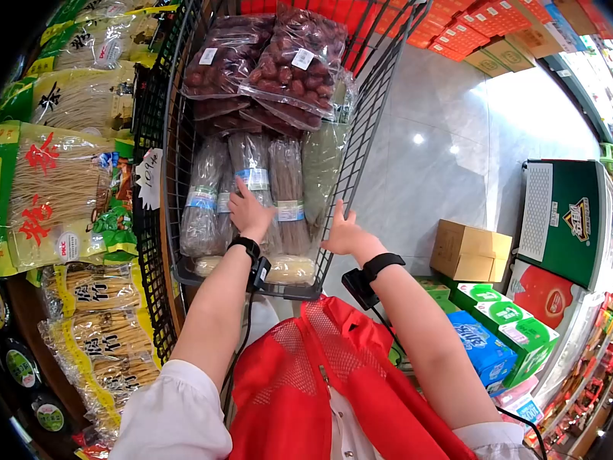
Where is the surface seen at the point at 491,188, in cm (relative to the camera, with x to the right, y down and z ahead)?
(130.6, -33.2, 129.1)

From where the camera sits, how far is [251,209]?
1.592 feet

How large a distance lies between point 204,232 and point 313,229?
0.28 metres

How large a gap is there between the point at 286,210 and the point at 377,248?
0.965ft

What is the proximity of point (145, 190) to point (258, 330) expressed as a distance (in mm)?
454

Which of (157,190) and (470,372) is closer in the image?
(470,372)

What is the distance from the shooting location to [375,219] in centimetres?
123.8

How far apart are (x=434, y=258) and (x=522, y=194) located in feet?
3.50

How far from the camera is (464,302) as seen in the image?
100.5cm

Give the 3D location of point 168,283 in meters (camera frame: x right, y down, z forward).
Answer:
(-0.359, 0.131, 0.525)

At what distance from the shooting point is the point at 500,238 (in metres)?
1.09

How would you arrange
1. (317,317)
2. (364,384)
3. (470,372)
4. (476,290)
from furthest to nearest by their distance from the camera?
1. (476,290)
2. (317,317)
3. (364,384)
4. (470,372)

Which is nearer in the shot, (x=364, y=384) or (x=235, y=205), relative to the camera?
(x=364, y=384)

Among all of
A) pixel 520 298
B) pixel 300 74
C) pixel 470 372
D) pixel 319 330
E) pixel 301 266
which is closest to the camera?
pixel 470 372

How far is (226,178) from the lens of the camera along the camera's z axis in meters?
0.58

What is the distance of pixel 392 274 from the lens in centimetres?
31.1

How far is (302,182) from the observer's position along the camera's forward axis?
58.4 centimetres

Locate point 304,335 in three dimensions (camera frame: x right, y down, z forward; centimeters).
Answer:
(-0.7, 21.5, 45.0)

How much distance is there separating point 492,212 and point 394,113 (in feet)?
3.41

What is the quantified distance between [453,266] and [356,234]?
1.02 metres

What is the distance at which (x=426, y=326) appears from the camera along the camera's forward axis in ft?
0.76

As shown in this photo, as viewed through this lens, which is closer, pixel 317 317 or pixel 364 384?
pixel 364 384

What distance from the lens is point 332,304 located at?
0.52 meters
